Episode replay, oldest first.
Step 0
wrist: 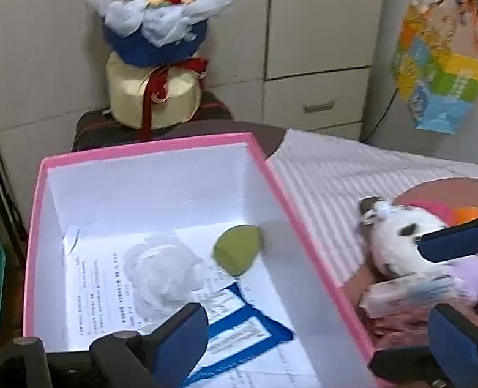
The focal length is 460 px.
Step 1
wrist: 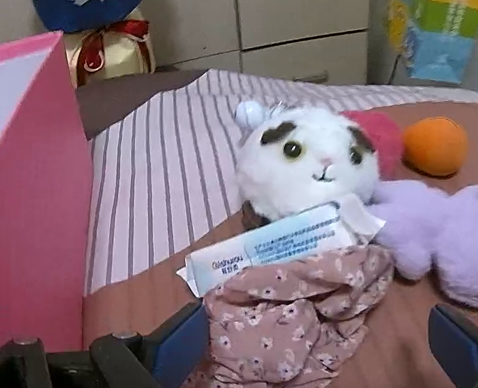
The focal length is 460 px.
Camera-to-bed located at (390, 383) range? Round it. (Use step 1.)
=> 17cm
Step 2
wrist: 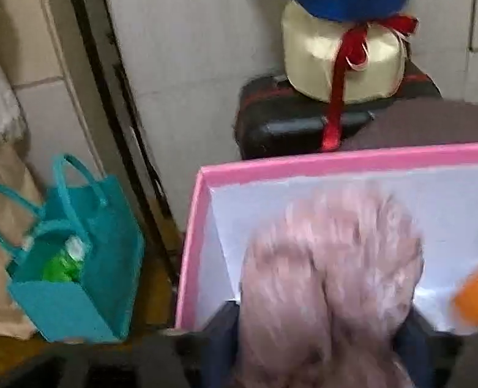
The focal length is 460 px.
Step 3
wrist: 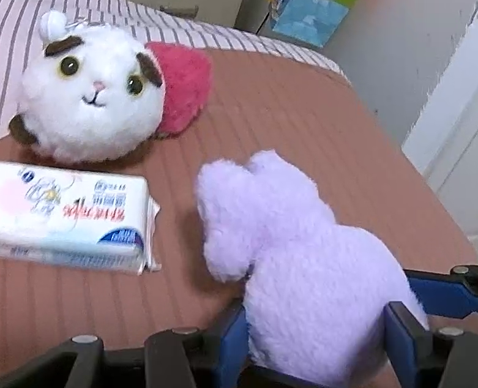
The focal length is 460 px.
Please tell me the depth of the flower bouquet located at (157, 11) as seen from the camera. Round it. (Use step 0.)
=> 70cm
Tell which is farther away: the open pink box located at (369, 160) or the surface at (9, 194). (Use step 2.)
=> The surface at (9, 194)
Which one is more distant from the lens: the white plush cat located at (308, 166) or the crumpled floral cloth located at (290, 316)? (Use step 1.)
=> The white plush cat
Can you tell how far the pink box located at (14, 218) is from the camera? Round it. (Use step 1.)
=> 16cm
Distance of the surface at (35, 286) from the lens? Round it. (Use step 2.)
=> 73cm
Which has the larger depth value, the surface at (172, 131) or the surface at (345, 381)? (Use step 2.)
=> The surface at (172, 131)
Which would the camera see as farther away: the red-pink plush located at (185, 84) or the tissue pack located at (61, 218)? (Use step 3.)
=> The red-pink plush
